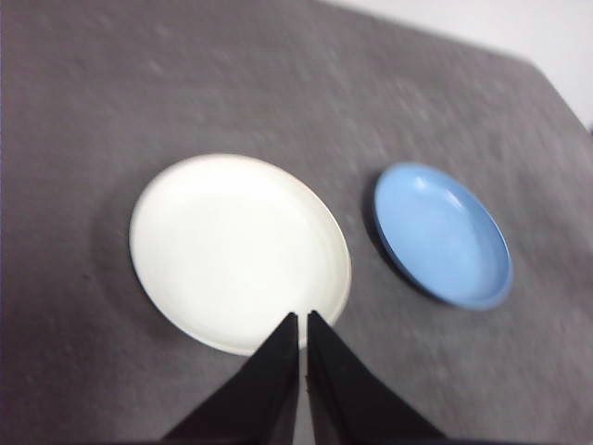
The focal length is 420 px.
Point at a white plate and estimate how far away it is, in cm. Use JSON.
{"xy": [237, 247], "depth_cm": 39.6}
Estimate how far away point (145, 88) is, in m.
0.45
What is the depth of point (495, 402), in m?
0.43
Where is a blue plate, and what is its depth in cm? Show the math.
Location: (441, 236)
Endpoints: (381, 175), (503, 298)
Span in the image = sqrt((503 - 381)^2 + (298 - 175)^2) = 173 px
Real span: about 20.3 cm
Distance from the camera = focal length * real span / span in the image = 420 * 20.3 / 173 = 49.3 cm
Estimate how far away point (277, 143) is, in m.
0.50
